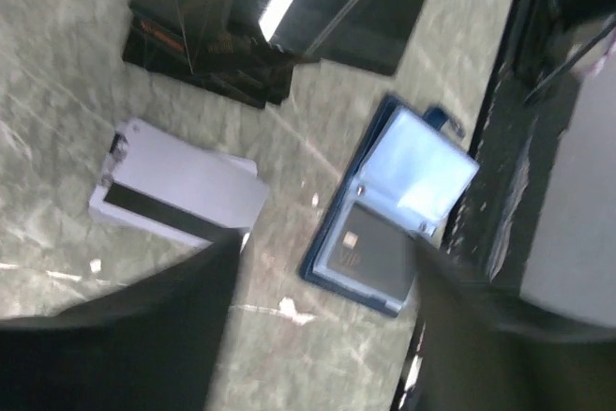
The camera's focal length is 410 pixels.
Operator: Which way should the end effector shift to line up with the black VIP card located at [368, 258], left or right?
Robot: Confirmed: right.
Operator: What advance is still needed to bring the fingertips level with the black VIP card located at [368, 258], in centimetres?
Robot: The black VIP card located at [368, 258]: 7.6 centimetres.
